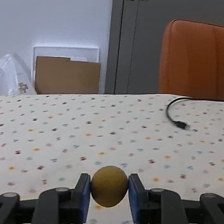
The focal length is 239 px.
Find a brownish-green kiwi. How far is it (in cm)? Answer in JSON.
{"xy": [109, 186], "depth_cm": 13.5}
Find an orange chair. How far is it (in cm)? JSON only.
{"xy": [217, 61], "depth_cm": 62.9}
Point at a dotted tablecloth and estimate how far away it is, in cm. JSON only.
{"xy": [56, 133], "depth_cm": 34.9}
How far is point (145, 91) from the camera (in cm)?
176.2
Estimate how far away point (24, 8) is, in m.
1.40
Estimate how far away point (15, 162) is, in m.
0.29
